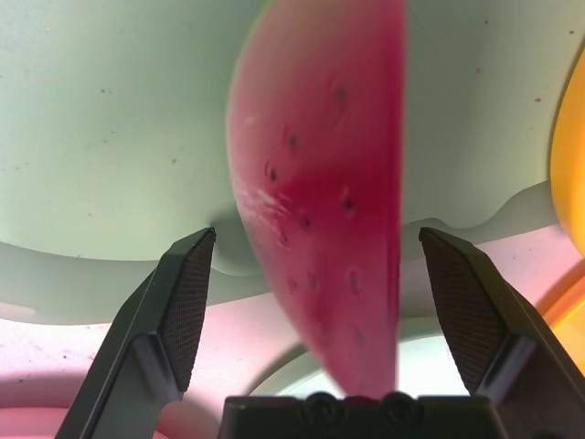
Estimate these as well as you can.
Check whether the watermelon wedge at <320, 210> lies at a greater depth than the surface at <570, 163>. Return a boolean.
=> false
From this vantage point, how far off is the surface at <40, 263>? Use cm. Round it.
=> Close to 14cm.
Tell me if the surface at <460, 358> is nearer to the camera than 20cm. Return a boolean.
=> true
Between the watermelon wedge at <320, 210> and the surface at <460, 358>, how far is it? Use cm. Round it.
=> Looks like 6cm.
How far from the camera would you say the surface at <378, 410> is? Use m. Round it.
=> Looks like 0.06m.
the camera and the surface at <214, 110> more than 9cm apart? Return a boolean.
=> true
